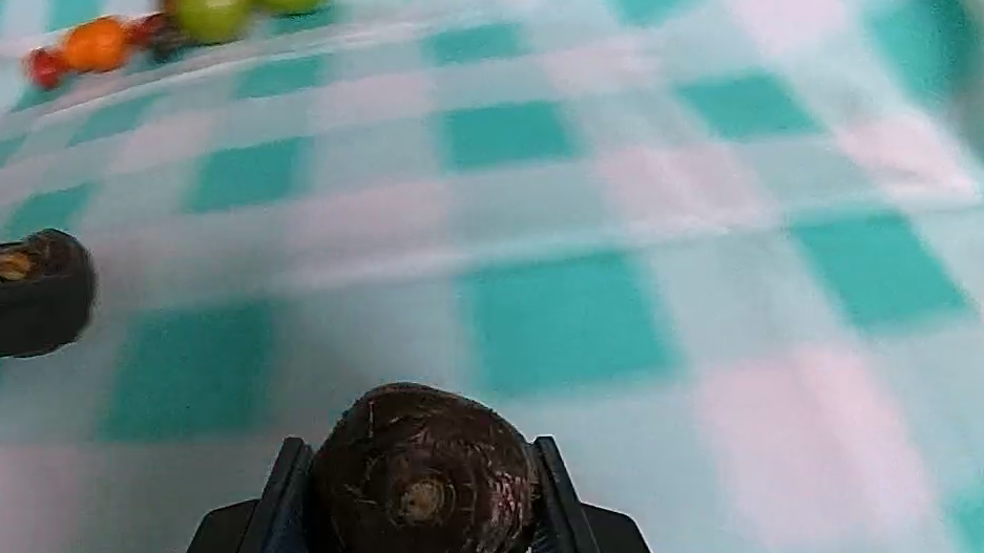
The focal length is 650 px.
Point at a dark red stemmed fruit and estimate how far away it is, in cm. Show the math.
Location: (421, 485)
Endpoints: (309, 477), (526, 545)
Apparent size = sqrt((526 - 309)**2 + (545 - 477)**2) = 227 px
Real size ~ 3.7 cm
Distance = focal length * real size / apparent size = 650 * 3.7 / 227 = 10.6 cm
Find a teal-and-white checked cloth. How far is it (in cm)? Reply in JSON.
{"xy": [666, 134], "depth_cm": 24.7}
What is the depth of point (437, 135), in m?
0.27
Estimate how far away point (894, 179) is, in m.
0.20
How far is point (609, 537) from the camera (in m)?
0.09
